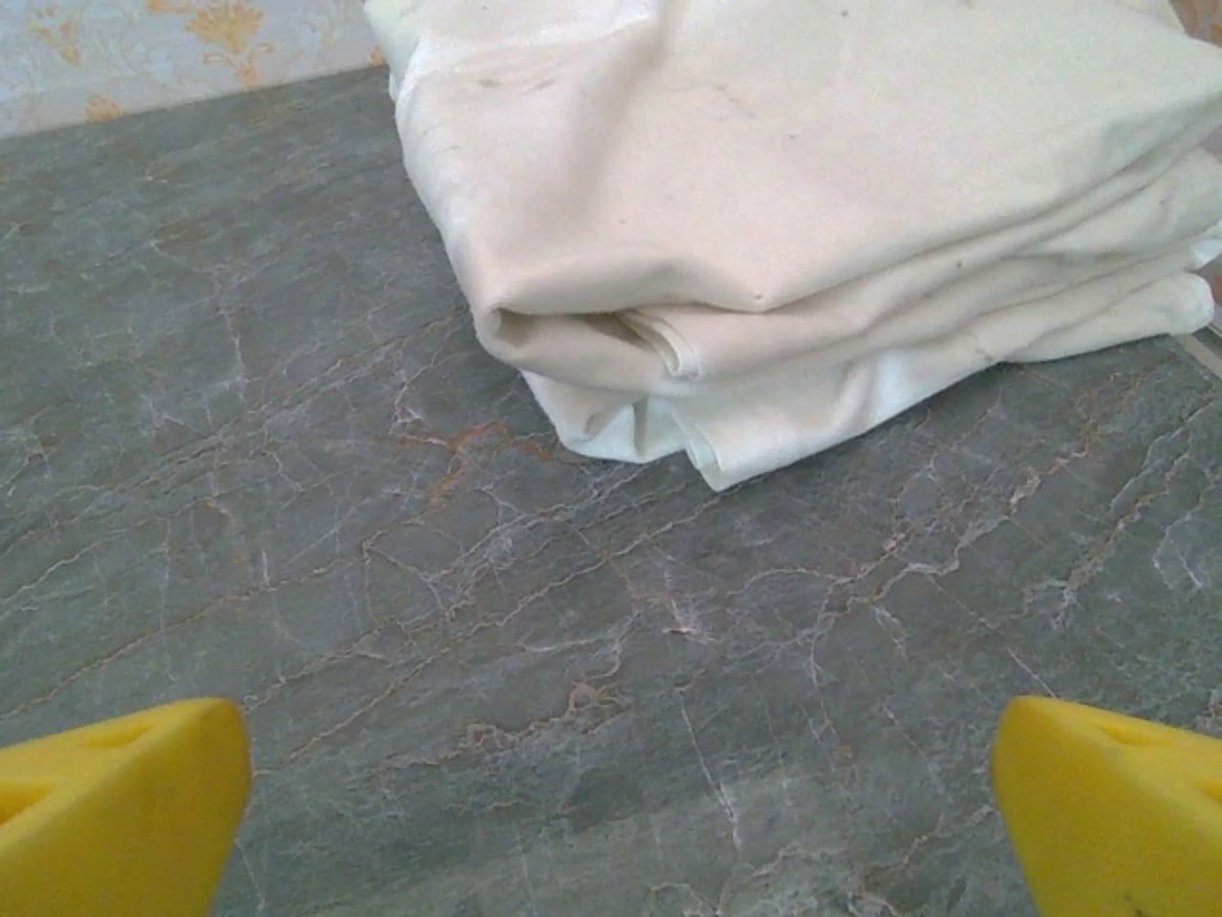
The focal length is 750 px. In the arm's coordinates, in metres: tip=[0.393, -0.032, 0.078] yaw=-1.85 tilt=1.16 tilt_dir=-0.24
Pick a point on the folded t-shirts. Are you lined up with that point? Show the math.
Folded t-shirts: at (802, 213)
Spot straight below the gripper: (649, 852)
Error right in the image ≈ 0.045 m
Error up in the image ≈ 0.134 m
Image right, in the arm's axes = (cos(yaw), sin(yaw)) = (cos(-1.85), sin(-1.85)) = (-0.276, -0.961)
Image up, in the arm's axes = (-sin(yaw), cos(yaw)) = (0.961, -0.276)
Move = error right × image right + error up × image up = 0.045 × (-0.276, -0.961) + 0.134 × (0.961, -0.276) = (0.116, -0.080) m
New position = tip + move = (0.393, -0.032) + (0.116, -0.080) = (0.509, -0.112) m
Distance to move = √(0.116² + (-0.080)²) = 0.141 m
Lined up (within 0.02 m)? 0.141 ≥ 0.02, so no
